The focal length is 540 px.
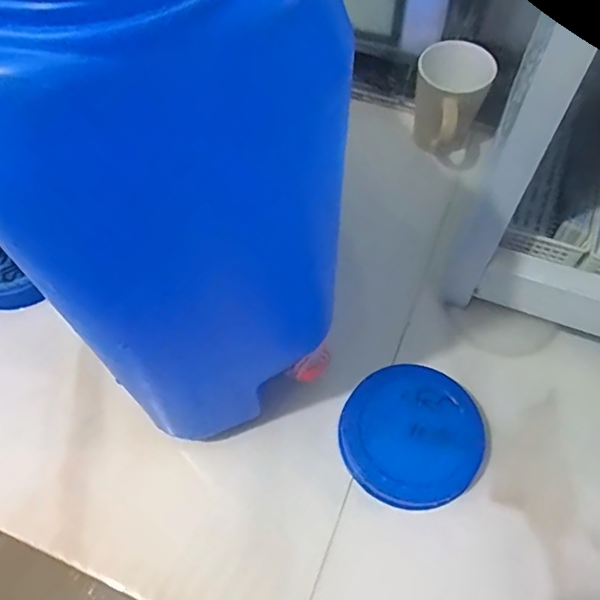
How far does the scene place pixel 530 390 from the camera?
1.676ft

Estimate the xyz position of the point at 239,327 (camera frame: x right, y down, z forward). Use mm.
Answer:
(-40, 19, 361)

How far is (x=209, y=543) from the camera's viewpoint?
1.519 feet

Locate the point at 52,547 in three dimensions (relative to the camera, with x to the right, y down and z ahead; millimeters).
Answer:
(-210, 209, 456)

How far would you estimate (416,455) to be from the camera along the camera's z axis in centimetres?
45.8

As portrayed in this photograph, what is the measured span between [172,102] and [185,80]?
0.012m

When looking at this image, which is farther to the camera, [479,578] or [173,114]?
[479,578]

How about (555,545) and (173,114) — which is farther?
(555,545)

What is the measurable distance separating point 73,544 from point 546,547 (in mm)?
389

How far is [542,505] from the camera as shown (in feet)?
1.501

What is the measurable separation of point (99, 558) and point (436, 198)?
1.625ft

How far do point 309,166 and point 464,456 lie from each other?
304 mm

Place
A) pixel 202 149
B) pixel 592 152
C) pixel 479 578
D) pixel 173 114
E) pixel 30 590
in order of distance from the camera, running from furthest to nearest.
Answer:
pixel 30 590, pixel 592 152, pixel 479 578, pixel 202 149, pixel 173 114

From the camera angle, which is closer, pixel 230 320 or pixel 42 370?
pixel 230 320

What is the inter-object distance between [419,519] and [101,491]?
10.86 inches

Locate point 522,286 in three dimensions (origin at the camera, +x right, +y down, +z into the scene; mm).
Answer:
(192, -11, 472)

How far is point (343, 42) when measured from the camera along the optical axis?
0.696 feet

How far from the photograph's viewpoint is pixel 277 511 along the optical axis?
470 mm

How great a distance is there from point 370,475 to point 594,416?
220mm

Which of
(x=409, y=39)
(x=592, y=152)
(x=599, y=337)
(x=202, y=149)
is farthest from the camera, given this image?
(x=409, y=39)

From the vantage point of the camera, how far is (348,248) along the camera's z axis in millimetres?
629

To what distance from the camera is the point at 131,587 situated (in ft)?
1.459

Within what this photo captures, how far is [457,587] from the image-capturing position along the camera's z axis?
1.410 feet
